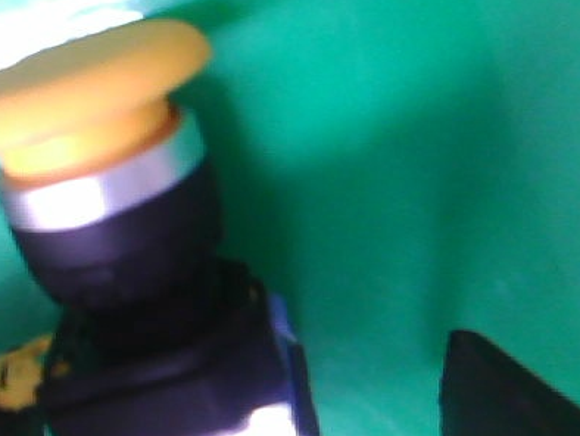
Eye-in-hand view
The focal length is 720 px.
the point at (x=505, y=109) vs the point at (x=40, y=153) nearer camera = The point at (x=40, y=153).
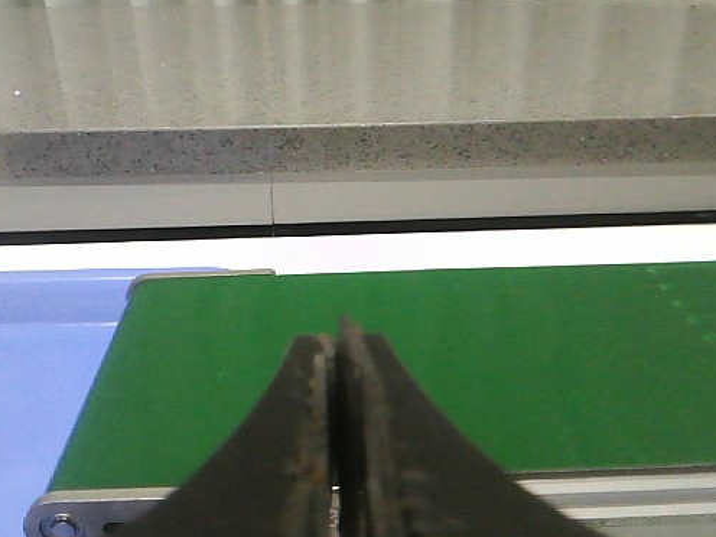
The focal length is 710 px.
the point at (x=241, y=466) vs the point at (x=568, y=98) nearer camera = The point at (x=241, y=466).
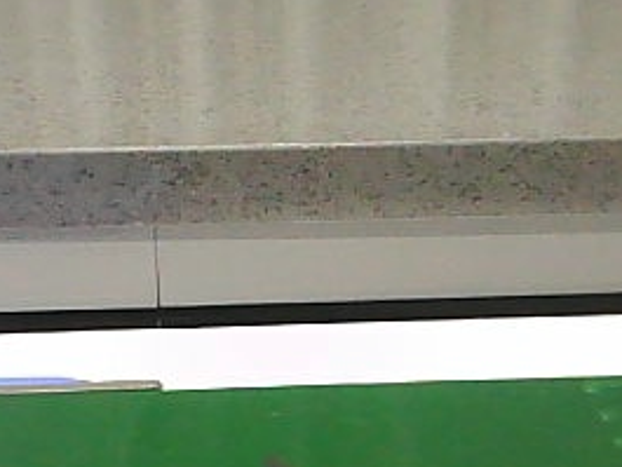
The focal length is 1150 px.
the point at (x=599, y=313) vs the point at (x=618, y=458) nearer camera = The point at (x=618, y=458).
